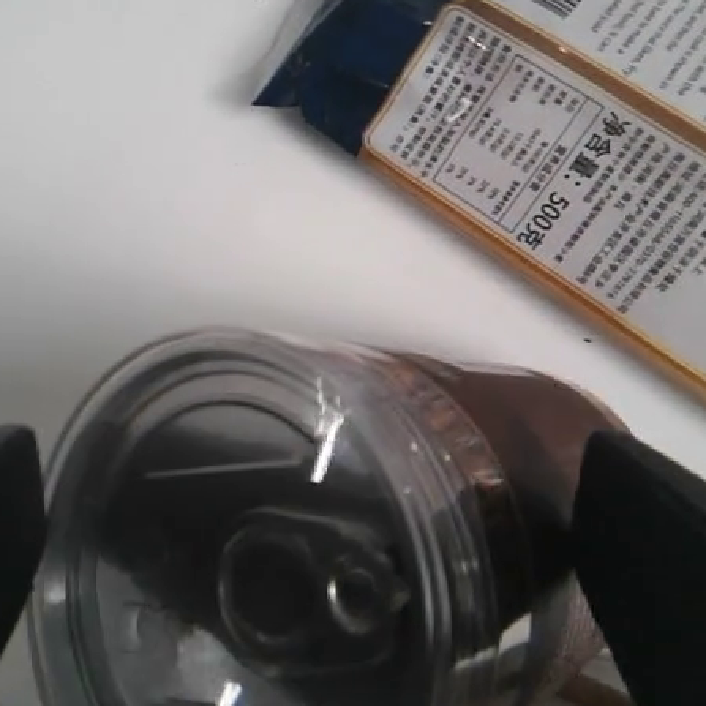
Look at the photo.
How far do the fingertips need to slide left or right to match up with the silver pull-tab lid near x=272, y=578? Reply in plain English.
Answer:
5 mm left, roughly.
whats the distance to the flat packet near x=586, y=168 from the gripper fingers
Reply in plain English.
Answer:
131 mm in a straight line.
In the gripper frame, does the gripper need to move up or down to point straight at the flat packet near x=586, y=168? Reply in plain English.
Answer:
It's up in the gripper's frame.
